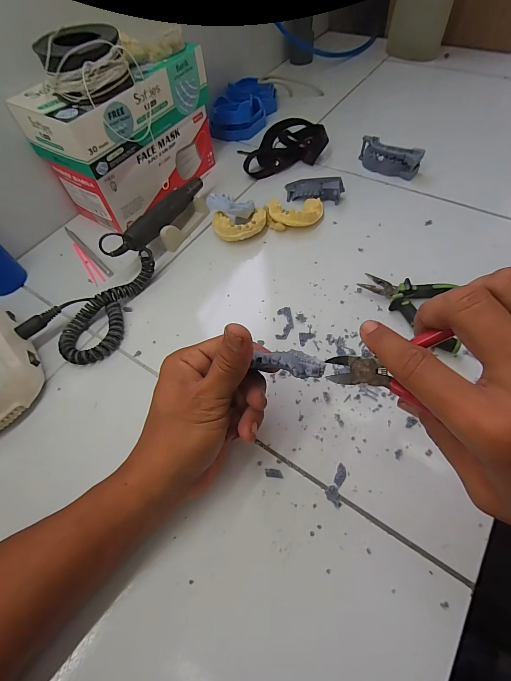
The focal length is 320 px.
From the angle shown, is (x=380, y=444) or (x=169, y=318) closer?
(x=380, y=444)

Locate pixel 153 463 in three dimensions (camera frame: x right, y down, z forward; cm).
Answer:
(-6.8, 8.3, 21.6)

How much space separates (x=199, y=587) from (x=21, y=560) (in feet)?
0.39

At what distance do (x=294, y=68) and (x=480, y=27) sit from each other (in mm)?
354

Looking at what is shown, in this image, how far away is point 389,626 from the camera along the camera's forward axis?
217 mm

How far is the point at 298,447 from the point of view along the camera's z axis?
0.928ft

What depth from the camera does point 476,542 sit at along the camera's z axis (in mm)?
236

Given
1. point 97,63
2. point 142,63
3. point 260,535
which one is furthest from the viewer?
point 142,63

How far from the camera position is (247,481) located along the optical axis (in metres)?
0.27

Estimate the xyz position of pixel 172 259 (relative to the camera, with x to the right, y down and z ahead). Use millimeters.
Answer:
(-107, -105, 419)

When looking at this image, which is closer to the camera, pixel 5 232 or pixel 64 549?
pixel 64 549

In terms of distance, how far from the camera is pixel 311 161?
48.9cm

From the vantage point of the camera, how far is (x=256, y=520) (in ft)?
0.84

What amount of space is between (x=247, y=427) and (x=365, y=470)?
11.6 cm

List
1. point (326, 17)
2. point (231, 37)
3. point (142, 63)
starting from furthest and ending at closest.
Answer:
point (326, 17), point (231, 37), point (142, 63)

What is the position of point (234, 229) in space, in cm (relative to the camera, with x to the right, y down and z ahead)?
(-2.6, -13.7, 39.7)

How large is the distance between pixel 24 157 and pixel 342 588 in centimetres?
55.9

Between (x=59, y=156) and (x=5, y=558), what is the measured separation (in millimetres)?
391

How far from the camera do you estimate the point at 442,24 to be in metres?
0.59

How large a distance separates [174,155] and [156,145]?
0.04m

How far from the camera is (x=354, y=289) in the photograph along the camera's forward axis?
0.36 m

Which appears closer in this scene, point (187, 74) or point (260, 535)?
point (260, 535)

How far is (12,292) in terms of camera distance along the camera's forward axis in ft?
1.32
